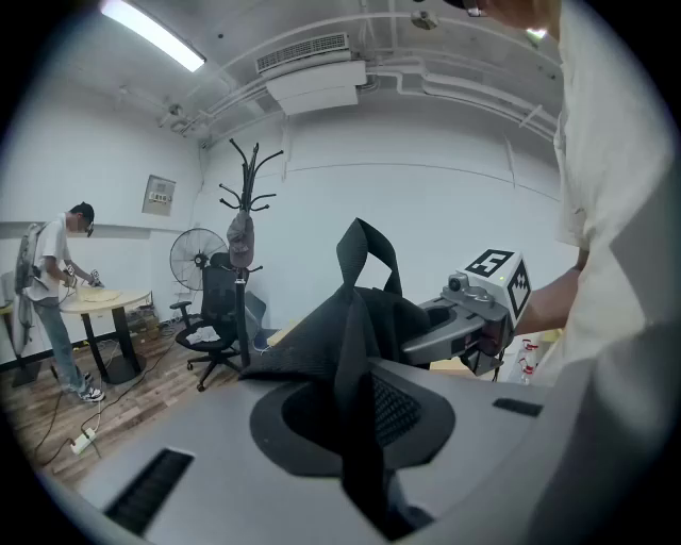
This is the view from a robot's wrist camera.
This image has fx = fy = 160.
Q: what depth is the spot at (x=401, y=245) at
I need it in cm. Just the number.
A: 143.4
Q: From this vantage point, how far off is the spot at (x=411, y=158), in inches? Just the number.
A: 51.6
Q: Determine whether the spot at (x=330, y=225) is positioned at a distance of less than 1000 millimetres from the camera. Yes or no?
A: No.
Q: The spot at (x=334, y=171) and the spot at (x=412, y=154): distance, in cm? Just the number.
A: 80.9
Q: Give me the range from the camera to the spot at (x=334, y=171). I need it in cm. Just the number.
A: 151.0
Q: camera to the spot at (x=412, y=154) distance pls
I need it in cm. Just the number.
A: 130.3
